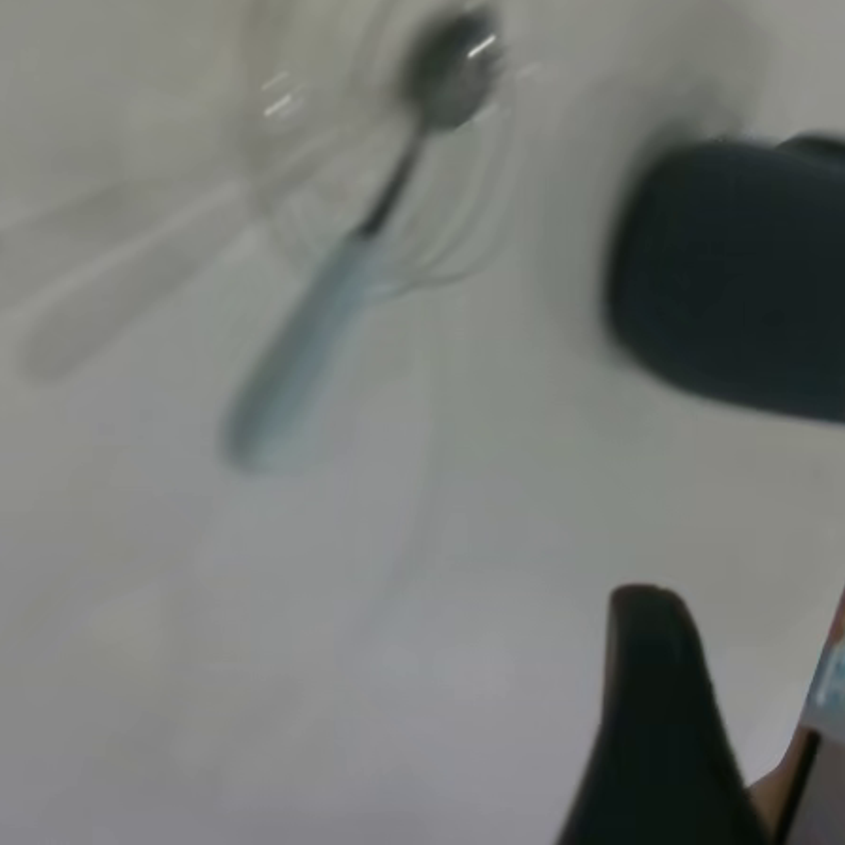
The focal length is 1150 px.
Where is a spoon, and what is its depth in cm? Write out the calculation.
Pixel: (451, 66)
Opposite edges: (254, 466), (482, 9)
Size in pixels = √((482 - 254)² + (466 - 9)²) = 511 px
Real size ≈ 13.1 cm
Distance = focal length · real size / size in pixels = 1150 · 13.1 / 511 = 29.5 cm
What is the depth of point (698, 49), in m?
0.411
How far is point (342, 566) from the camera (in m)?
0.322
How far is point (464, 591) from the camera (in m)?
0.385
